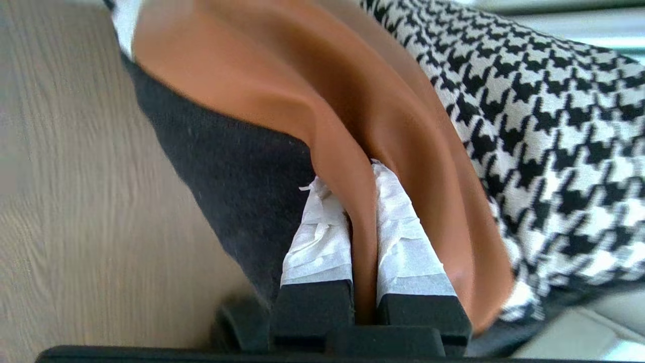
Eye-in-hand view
Does the point at [28, 60] fall at a range of less than 6.2 in from the camera? (yes/no)
No.
Distance from camera: which is greater, the point at [148, 323] or the point at [106, 108]?
point at [148, 323]
Estimate how far the point at [119, 288] lies from the point at [120, 150] in the physical scene. Measure in inches. Roughly is fine. Leave out the unit.
8
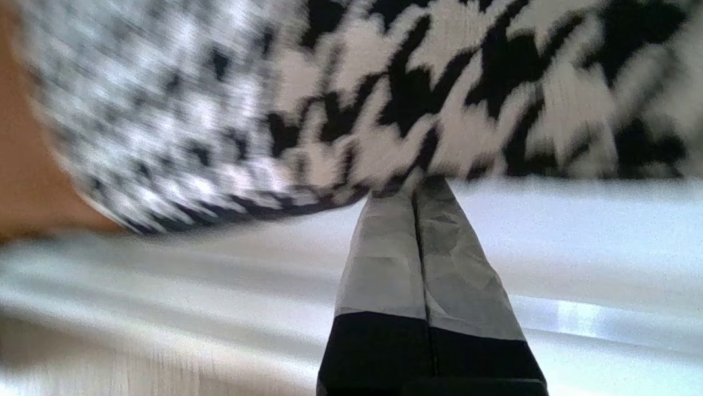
Does the point at [686, 218] fall at a range of less than 10 in from the camera? (yes/no)
Yes.
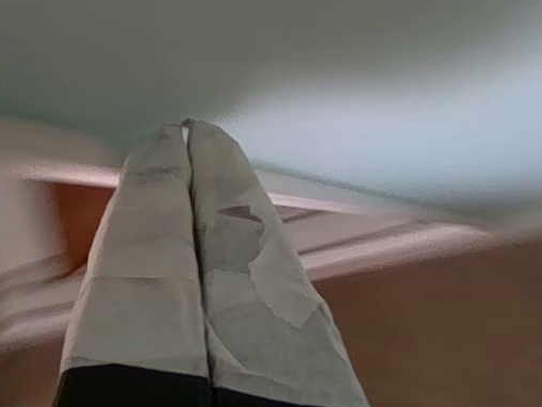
Does the point at [390, 352] fall at a range of less than 61 in from the camera? (yes/no)
Yes.
